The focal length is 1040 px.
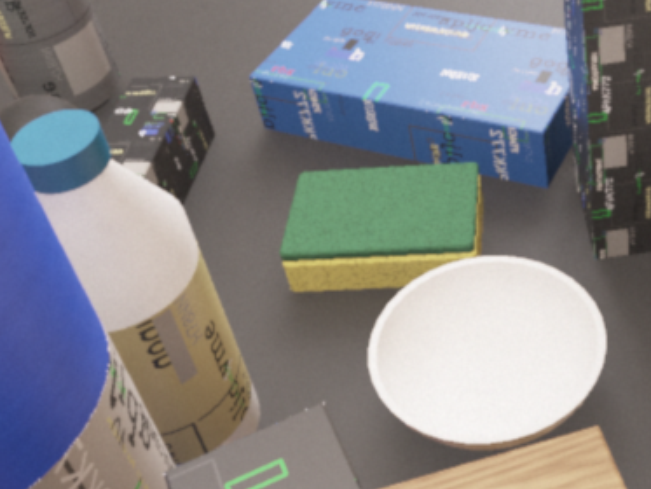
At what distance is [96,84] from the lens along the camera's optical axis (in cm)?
66.0

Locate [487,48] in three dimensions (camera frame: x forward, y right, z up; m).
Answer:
(0.574, 0.091, 0.111)

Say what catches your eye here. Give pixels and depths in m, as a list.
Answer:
- bowl (487, 351): 0.465 m
- sponge (381, 226): 0.503 m
- box (423, 88): 0.558 m

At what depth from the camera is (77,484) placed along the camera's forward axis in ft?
0.936

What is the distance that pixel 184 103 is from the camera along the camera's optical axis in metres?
0.587

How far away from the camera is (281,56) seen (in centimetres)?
60.7

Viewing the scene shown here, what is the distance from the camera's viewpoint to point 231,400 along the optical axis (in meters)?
0.442

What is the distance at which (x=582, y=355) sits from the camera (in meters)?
0.439

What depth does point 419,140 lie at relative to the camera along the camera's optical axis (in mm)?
563

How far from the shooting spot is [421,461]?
437mm
